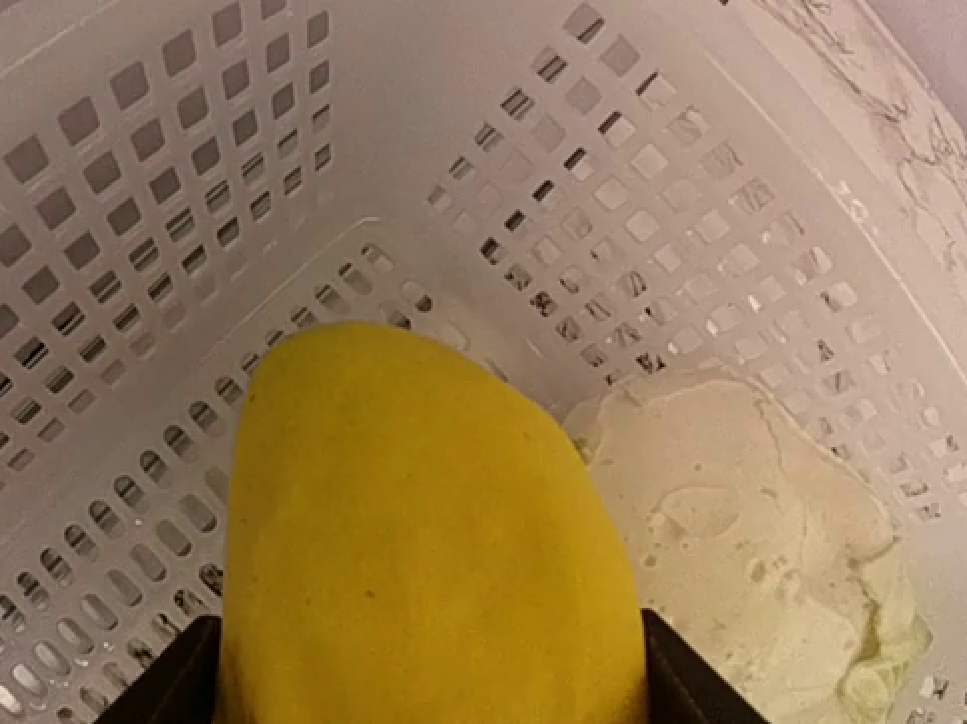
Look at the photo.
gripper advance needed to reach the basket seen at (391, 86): 10.3 centimetres
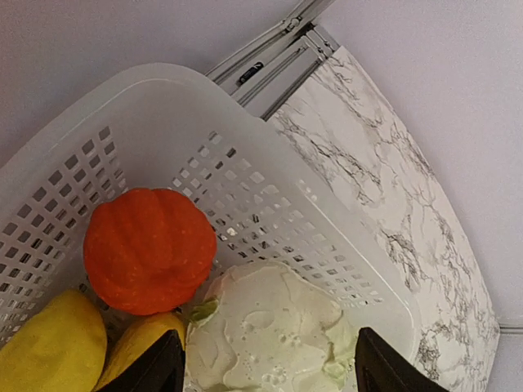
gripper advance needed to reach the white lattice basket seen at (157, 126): 7.8 centimetres
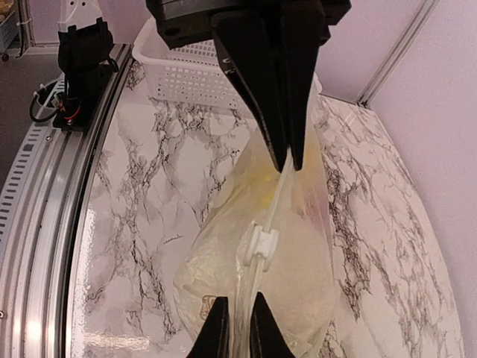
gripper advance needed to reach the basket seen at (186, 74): 36.6 centimetres
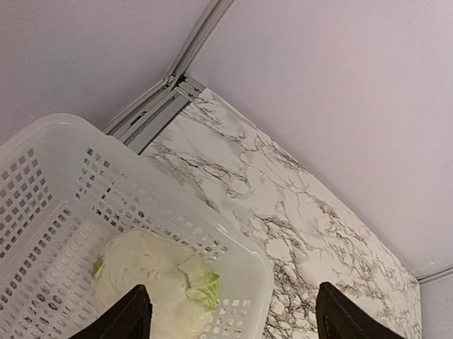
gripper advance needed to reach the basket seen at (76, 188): 13.1 centimetres
